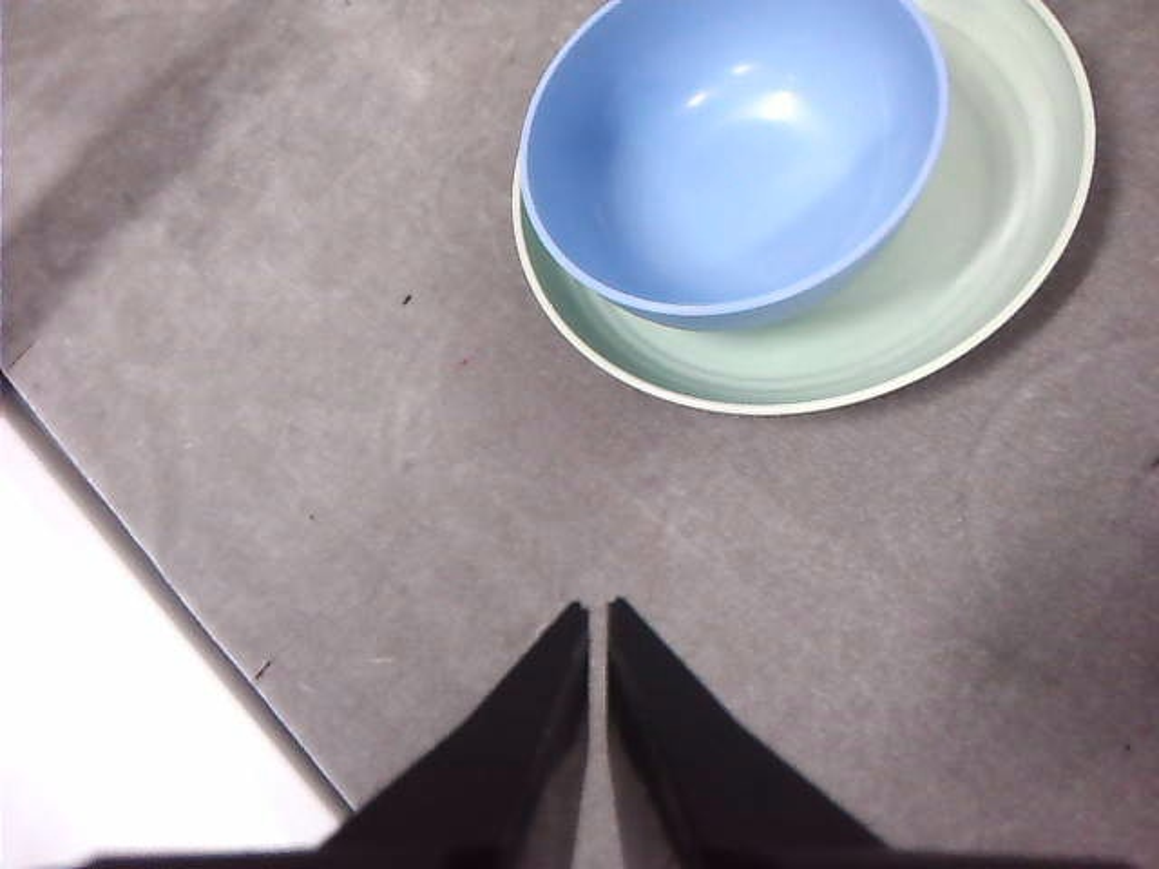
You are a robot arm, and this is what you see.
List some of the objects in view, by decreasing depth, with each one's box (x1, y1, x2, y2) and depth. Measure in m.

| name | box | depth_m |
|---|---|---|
| blue bowl | [518, 0, 947, 328] | 0.317 |
| light green plate | [512, 0, 1096, 415] | 0.286 |

